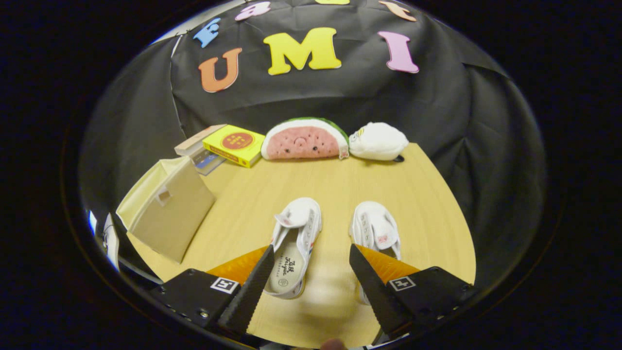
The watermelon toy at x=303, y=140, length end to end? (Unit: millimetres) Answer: close to 277 millimetres
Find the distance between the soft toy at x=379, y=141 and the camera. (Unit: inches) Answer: Around 17.5 inches.
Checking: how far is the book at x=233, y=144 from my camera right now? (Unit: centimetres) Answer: About 53.9 centimetres.
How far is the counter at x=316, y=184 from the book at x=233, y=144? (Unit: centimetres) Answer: Somewhere around 37.9 centimetres.
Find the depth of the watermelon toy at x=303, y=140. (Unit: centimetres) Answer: Maybe 48.6 centimetres.
